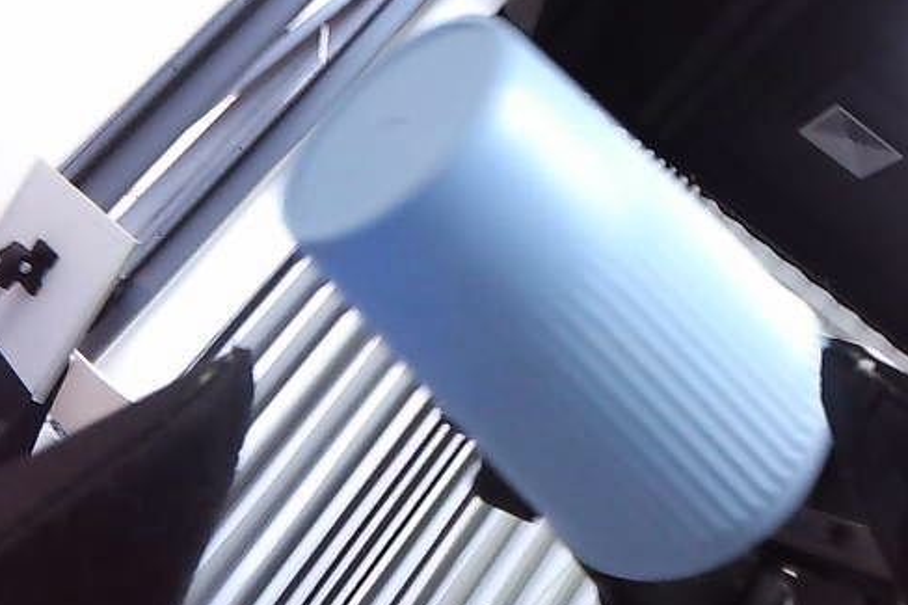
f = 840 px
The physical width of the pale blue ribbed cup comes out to 8.9cm.
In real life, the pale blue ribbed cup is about 16.5cm long.
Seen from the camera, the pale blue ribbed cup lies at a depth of 19.8cm.
